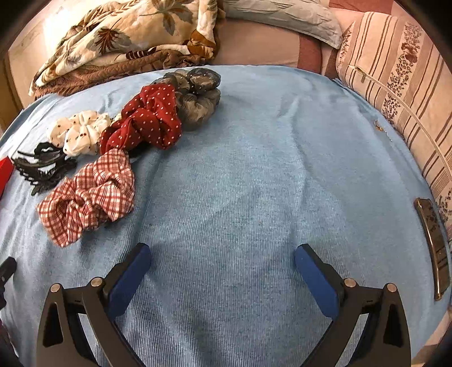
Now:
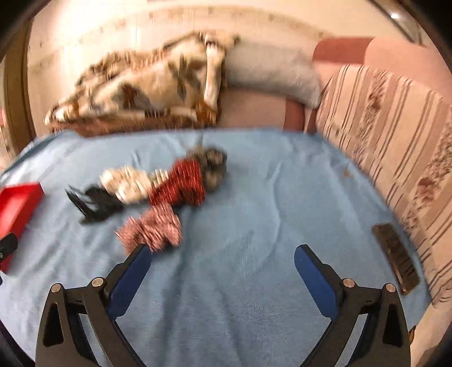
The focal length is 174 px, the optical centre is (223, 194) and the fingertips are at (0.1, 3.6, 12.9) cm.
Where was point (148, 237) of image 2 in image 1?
[76, 206]
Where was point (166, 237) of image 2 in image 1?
[101, 205]
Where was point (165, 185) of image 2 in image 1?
[119, 123]
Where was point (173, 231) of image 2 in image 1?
[113, 195]
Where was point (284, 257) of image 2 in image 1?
[309, 237]
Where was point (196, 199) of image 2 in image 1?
[165, 137]
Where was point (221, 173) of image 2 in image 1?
[211, 103]
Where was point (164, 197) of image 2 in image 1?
[115, 139]
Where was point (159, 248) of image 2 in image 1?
[92, 224]
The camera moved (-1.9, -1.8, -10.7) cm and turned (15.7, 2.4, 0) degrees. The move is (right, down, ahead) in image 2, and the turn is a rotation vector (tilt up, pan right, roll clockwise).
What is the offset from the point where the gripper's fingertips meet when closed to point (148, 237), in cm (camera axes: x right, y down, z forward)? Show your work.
In image 1: (76, 206)
Lens distortion: too large to triangulate
Depth ~ 18.7 cm
Right of the camera ~ -8.7 cm
Down from the camera ~ 5.0 cm
Offset = (right, down, depth) - fingertips = (-8.7, 5.0, 18.7) - (0.1, 3.6, 12.9) = (-8.8, 1.4, 5.8) cm
Between the fingers? no
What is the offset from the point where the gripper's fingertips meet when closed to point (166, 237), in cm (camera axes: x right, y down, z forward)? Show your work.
In image 1: (101, 205)
Lens distortion: too large to triangulate
Depth ~ 19.7 cm
Right of the camera ~ -6.8 cm
Down from the camera ~ 5.1 cm
Offset = (right, down, depth) - fingertips = (-6.8, 5.1, 19.7) - (0.1, 3.6, 12.9) = (-6.9, 1.5, 6.8) cm
Between the fingers? no
